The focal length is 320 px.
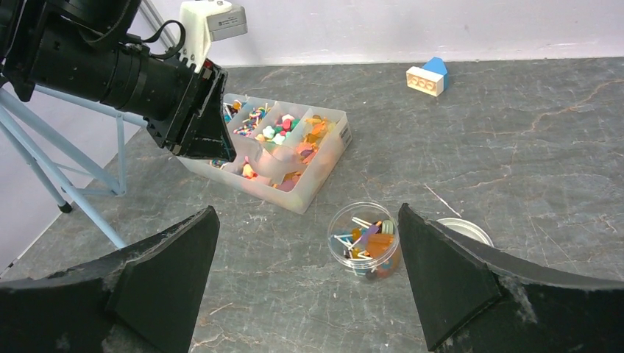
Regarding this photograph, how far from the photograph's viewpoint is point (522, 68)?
0.525 metres

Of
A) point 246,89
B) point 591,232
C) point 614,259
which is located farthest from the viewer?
point 246,89

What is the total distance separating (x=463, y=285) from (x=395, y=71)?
601mm

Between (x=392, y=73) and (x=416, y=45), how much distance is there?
0.241ft

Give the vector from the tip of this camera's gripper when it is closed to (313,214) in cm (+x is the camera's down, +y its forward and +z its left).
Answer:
(3.7, 32.1, -0.6)

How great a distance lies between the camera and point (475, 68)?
1.836ft

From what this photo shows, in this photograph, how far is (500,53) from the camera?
568 mm

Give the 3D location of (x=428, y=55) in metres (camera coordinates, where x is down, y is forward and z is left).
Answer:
(-0.242, 0.625, -0.233)

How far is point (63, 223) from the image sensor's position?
2.122ft

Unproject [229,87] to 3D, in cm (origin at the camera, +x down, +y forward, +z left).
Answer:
(-22.2, 78.3, 19.9)

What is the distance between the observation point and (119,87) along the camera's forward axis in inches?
10.41

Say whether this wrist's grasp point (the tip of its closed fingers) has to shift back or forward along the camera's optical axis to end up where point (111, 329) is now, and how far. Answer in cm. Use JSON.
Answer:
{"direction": "back", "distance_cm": 8.0}

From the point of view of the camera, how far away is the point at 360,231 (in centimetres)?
40.9

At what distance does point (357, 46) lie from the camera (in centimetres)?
68.1

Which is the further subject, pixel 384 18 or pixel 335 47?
pixel 335 47

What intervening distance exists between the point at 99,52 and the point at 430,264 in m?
0.281

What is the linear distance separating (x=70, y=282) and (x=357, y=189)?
0.429 meters

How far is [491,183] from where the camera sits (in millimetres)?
414

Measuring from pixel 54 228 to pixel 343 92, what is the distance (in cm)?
64.8

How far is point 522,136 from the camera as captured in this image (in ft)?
1.460

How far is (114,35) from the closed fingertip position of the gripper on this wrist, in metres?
0.217

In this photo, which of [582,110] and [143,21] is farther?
[143,21]

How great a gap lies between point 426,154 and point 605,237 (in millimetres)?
222

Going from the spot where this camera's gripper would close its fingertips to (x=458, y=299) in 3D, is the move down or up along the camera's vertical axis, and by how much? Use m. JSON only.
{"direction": "down", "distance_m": 0.017}

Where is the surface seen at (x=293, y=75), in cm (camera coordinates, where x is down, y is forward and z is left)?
(-23.5, 72.9, 3.8)

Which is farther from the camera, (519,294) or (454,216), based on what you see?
(454,216)

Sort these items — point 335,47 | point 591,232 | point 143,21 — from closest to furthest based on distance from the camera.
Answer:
1. point 591,232
2. point 335,47
3. point 143,21
